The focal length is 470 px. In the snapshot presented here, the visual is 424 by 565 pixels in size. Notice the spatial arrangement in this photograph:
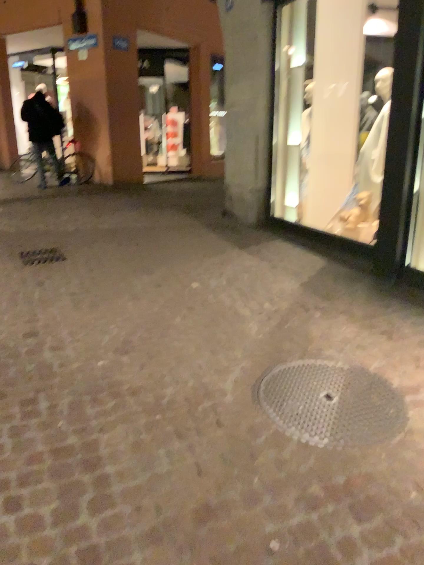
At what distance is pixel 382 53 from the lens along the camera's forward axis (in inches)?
134

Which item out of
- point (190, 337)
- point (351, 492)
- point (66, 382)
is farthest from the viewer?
point (190, 337)

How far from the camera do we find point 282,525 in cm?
163

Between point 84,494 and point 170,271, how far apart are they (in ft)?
8.25

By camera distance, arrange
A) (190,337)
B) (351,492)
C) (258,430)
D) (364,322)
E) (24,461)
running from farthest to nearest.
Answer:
1. (364,322)
2. (190,337)
3. (258,430)
4. (24,461)
5. (351,492)

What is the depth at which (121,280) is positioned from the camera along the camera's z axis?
3889 millimetres

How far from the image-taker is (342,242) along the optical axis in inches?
167

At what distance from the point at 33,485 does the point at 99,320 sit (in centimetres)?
148

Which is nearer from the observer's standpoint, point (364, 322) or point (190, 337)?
point (190, 337)

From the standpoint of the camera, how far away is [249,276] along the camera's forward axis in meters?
4.02

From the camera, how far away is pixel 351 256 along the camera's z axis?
13.6 ft

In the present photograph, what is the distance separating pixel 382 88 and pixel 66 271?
2922mm

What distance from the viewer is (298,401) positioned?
7.60 feet

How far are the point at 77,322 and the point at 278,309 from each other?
1.40 m

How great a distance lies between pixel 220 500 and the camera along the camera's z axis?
173 centimetres

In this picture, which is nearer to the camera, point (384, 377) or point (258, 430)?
point (258, 430)

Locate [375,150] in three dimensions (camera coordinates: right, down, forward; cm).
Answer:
(125, -96, 358)

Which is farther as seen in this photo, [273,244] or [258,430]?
[273,244]

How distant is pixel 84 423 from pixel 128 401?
9.7 inches

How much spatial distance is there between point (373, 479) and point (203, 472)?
2.19 ft

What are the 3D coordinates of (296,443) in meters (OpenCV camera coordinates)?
(0.37, 0.72, 2.03)

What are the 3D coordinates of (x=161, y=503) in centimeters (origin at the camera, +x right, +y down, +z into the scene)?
(-18, 83, 171)

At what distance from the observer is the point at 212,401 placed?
2.31m
